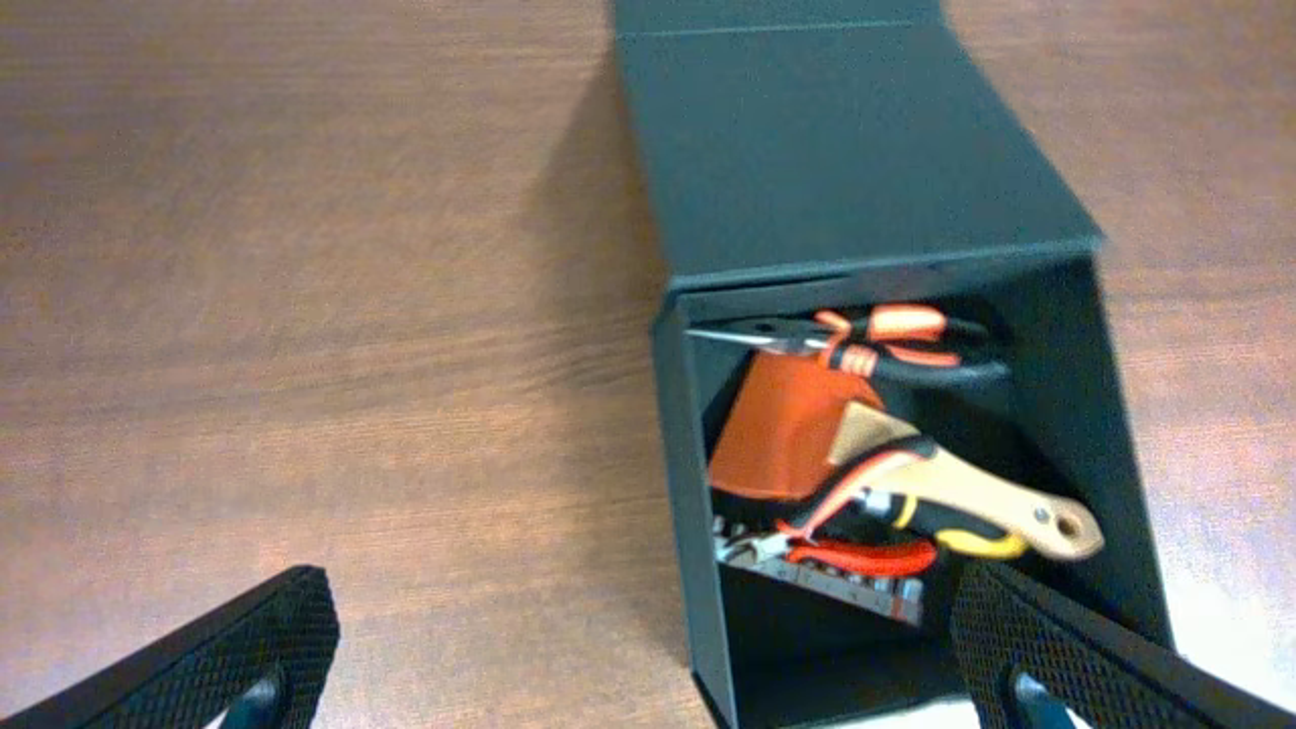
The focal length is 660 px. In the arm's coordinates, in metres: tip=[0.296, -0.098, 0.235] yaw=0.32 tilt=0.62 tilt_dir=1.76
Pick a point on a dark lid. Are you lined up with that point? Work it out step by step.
Dark lid: pixel (839, 152)
Going straight down, the gripper lands at: (602, 504)
Error right in the image: about 0.106 m
Error up in the image: about 0.168 m
Image right, in the arm's axes = (cos(yaw), sin(yaw)) = (cos(0.32), sin(0.32)) = (0.949, 0.315)
Image up, in the arm's axes = (-sin(yaw), cos(yaw)) = (-0.315, 0.949)
Move = error right * image right + error up * image up = 0.106 * (0.949, 0.315) + 0.168 * (-0.315, 0.949) = (0.048, 0.193) m
Target = tip + move = (0.296, -0.098) + (0.048, 0.193) = (0.344, 0.095) m
Length of the move = sqrt(0.048^2 + 0.193^2) = 0.199 m
Lined up (within 0.02 m)? 0.199 >= 0.02, so no
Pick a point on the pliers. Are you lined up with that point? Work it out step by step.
Pliers: pixel (879, 345)
Going straight down, the gripper lands at: (602, 504)
Error right in the image: about 0.135 m
Error up in the image: about 0.081 m
Image right, in the arm's axes = (cos(yaw), sin(yaw)) = (cos(0.32), sin(0.32)) = (0.949, 0.315)
Image up, in the arm's axes = (-sin(yaw), cos(yaw)) = (-0.315, 0.949)
Move = error right * image right + error up * image up = 0.135 * (0.949, 0.315) + 0.081 * (-0.315, 0.949) = (0.103, 0.119) m
Target = tip + move = (0.296, -0.098) + (0.103, 0.119) = (0.399, 0.021) m
Length of the move = sqrt(0.103^2 + 0.119^2) = 0.157 m
Lined up (within 0.02 m)? 0.157 >= 0.02, so no
